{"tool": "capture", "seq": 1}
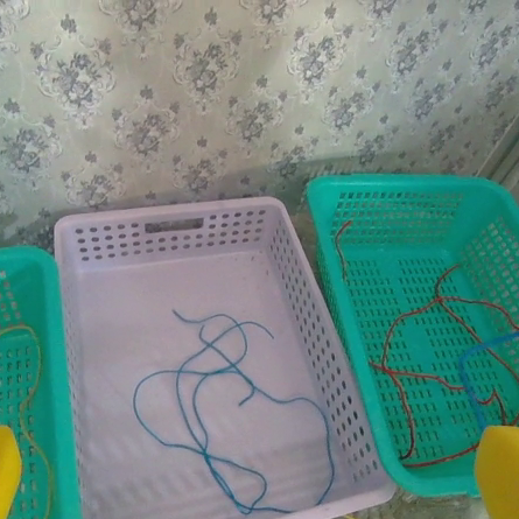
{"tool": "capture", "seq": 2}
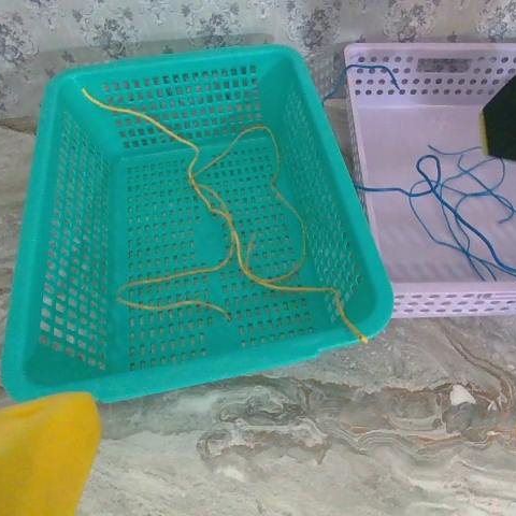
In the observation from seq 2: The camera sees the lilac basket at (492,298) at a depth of 34.1 cm.
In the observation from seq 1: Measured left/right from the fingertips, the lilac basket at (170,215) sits 8.3 cm left.
